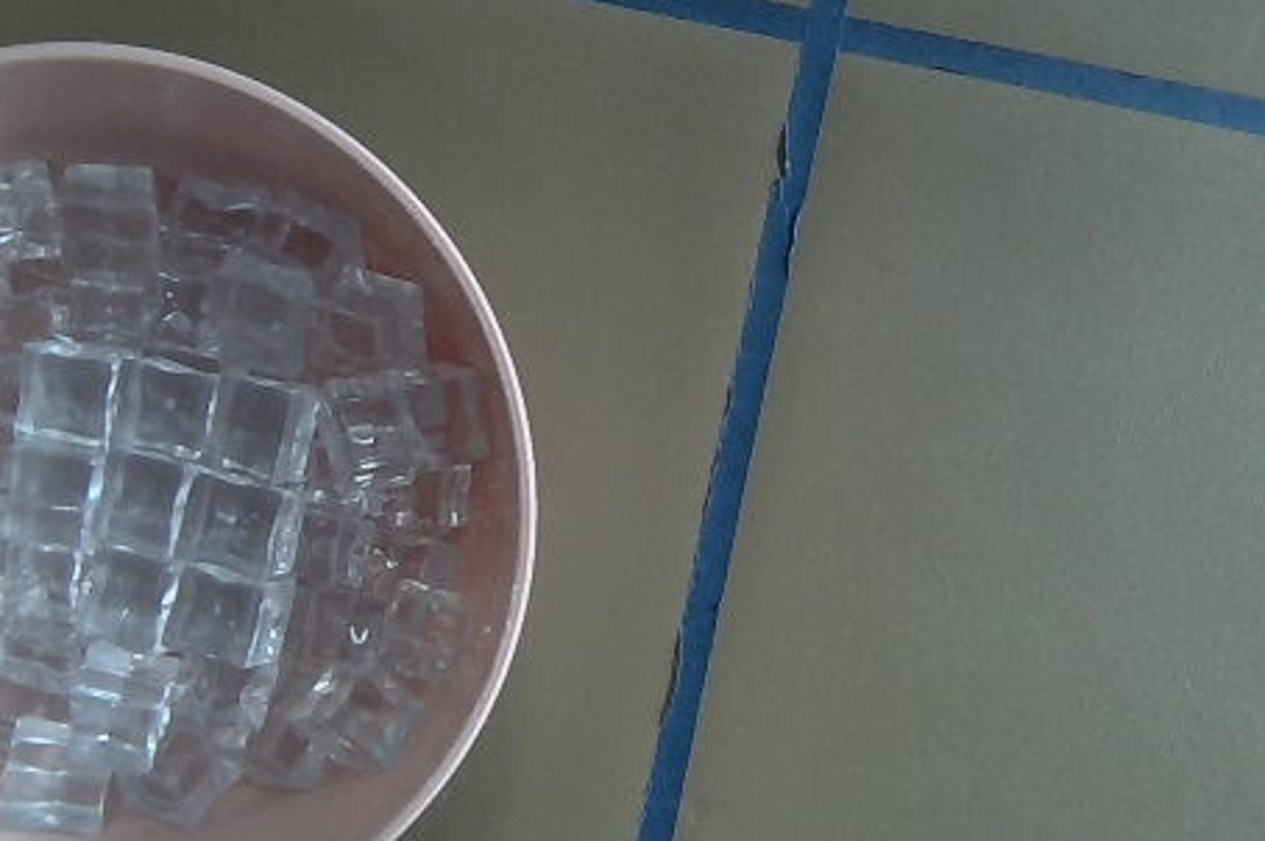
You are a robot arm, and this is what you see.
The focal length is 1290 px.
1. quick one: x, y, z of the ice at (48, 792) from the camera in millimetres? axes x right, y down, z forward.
(-152, 84, 326)
